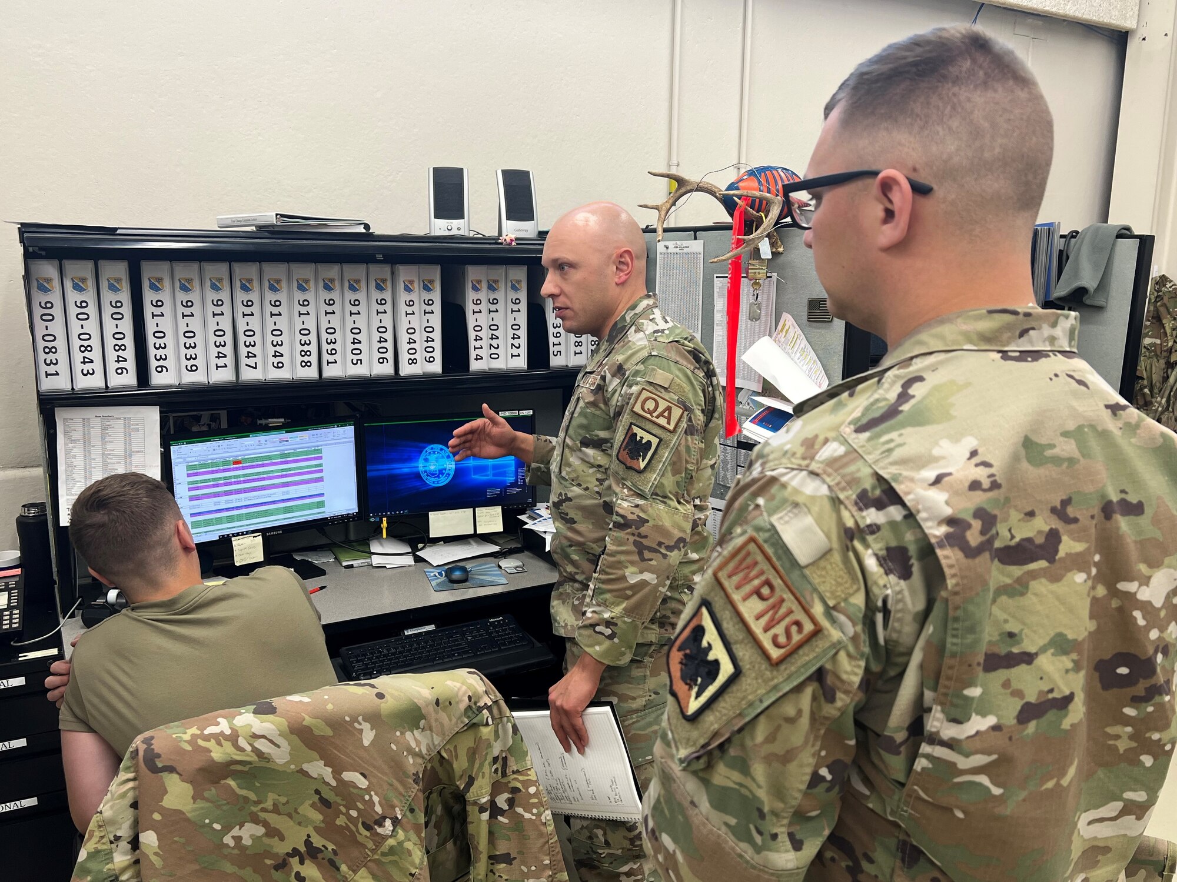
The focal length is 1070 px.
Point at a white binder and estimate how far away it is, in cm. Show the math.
Position in the image: (48, 326)
Opposite edges: (42, 260), (55, 390)
Apparent size = sqrt((55 - 42)^2 + (390 - 260)^2) = 131 px
True size: about 28.8 cm
Distance = focal length * true size / apparent size = 1070 * 28.8 / 131 = 235.2 cm
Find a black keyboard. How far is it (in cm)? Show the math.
Position in the image: (449, 650)
Opposite edges: (341, 660), (544, 645)
Apparent size = sqrt((544 - 341)^2 + (660 - 645)^2) = 204 px
True size: about 47.4 cm
Distance = focal length * true size / apparent size = 1070 * 47.4 / 204 = 248.6 cm
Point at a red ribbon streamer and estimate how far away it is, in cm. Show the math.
Position in the image: (733, 318)
Opposite edges: (728, 436), (740, 199)
Apparent size = sqrt((740 - 728)^2 + (436 - 199)^2) = 237 px
True size: about 56.1 cm
Distance = focal length * true size / apparent size = 1070 * 56.1 / 237 = 253.3 cm
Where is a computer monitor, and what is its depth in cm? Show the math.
Position in the image: (265, 478)
Opposite edges: (173, 488), (356, 469)
Apparent size = sqrt((356 - 173)^2 + (488 - 469)^2) = 184 px
True size: about 46.1 cm
Distance = focal length * true size / apparent size = 1070 * 46.1 / 184 = 268.1 cm
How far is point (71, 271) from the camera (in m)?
2.355
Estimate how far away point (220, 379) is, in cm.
252.3
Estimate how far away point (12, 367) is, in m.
2.638
